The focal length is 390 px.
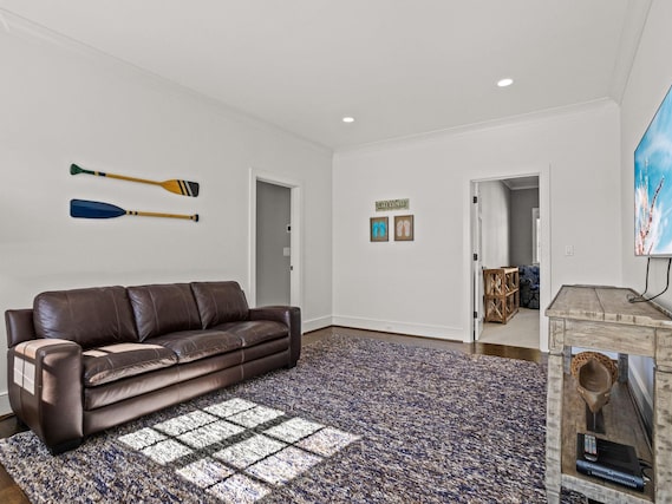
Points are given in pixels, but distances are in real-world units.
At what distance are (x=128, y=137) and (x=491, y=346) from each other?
4453mm

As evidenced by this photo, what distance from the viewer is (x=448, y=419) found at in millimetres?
2544

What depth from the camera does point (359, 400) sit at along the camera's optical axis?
285cm

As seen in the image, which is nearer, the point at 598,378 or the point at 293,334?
the point at 598,378

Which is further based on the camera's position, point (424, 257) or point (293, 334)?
point (424, 257)

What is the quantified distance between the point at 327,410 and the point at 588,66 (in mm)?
3552

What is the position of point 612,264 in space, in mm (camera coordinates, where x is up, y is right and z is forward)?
(-135, 2863, 4064)

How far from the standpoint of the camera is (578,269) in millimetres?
4232

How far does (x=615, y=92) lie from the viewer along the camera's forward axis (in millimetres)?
3791

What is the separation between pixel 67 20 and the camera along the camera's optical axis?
271cm

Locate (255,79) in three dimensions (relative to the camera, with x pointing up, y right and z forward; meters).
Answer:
(1.61, -0.75, 3.61)

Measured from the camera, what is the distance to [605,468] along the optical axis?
156 centimetres

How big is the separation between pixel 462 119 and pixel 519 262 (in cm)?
568

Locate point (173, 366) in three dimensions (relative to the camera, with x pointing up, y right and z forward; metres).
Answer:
(-0.77, -1.10, 2.60)

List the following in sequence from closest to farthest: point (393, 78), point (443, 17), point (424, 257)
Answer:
point (443, 17)
point (393, 78)
point (424, 257)

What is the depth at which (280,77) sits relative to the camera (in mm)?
3560

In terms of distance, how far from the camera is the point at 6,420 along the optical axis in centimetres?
256

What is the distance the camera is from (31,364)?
216cm

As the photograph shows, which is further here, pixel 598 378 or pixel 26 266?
pixel 26 266

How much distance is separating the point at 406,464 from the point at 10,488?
1903 millimetres

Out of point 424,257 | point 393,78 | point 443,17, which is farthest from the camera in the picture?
point 424,257

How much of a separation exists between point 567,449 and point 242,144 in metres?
4.10

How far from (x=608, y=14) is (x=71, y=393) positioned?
4073 millimetres
